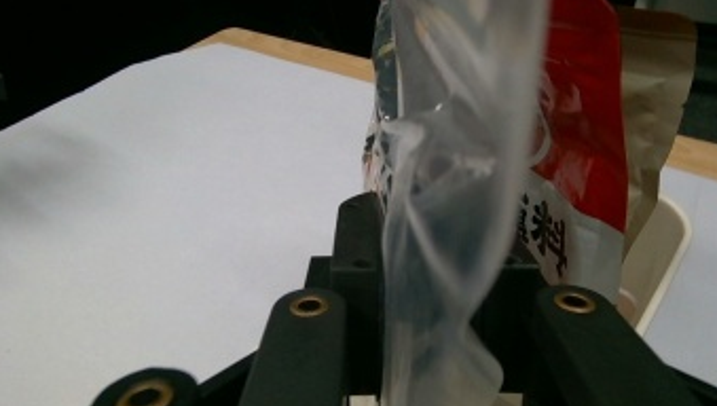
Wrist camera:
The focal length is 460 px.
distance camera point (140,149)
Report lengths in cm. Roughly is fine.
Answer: Depth: 50 centimeters.
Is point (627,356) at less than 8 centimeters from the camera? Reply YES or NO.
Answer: YES.
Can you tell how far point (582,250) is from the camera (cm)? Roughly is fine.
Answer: I'd estimate 16 centimeters.
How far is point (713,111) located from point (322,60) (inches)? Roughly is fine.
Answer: Approximately 57 inches.
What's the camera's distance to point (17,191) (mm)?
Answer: It's roughly 470 millimeters from the lens.
